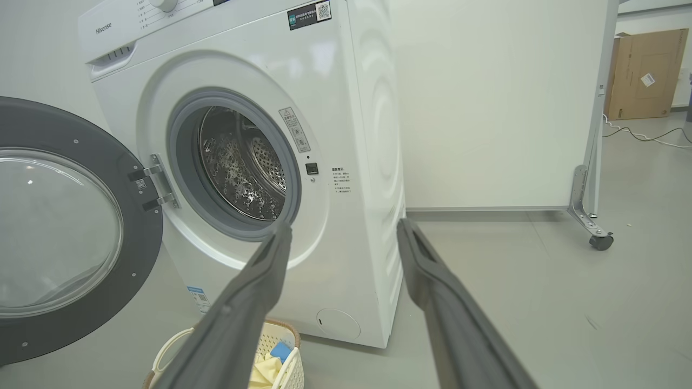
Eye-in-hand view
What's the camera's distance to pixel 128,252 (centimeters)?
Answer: 56.2
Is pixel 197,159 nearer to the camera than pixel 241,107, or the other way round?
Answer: pixel 241,107
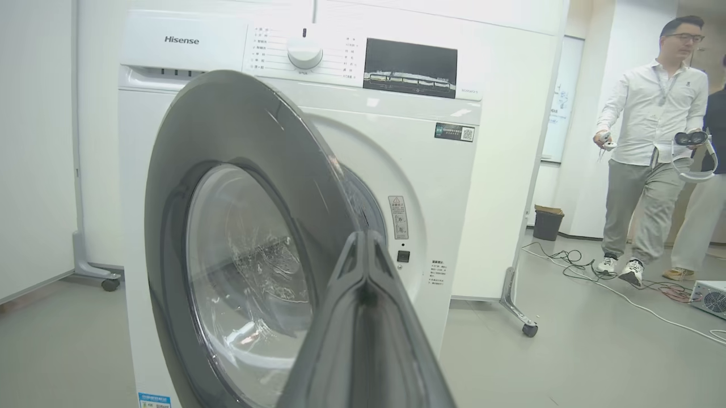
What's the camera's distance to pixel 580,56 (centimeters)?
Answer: 285.2
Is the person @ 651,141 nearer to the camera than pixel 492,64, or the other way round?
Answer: pixel 492,64
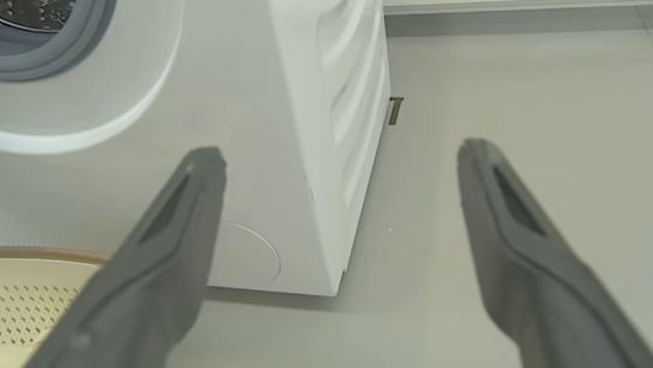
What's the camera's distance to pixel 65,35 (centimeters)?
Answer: 53.1
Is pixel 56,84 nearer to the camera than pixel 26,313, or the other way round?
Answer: pixel 56,84
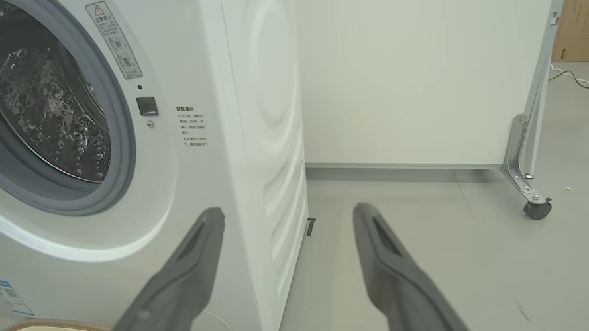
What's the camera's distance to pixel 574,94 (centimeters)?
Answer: 174.9
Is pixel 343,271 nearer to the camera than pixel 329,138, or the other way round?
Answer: pixel 343,271
